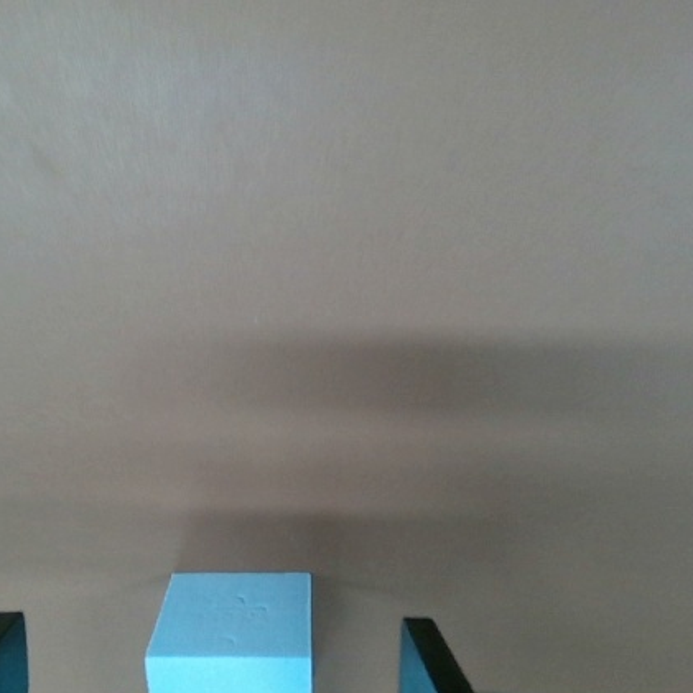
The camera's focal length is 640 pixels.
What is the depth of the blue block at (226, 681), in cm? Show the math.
Actual span ≈ 5.9 cm
Endpoints: (147, 681), (313, 681)
Apparent span = 313 − 147 = 166 px
Distance from the camera = focal length × actual span ÷ apparent span = 640 × 5.9 ÷ 166 = 22.7 cm
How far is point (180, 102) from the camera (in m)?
0.23
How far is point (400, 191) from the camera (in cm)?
23.6
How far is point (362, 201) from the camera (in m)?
0.24
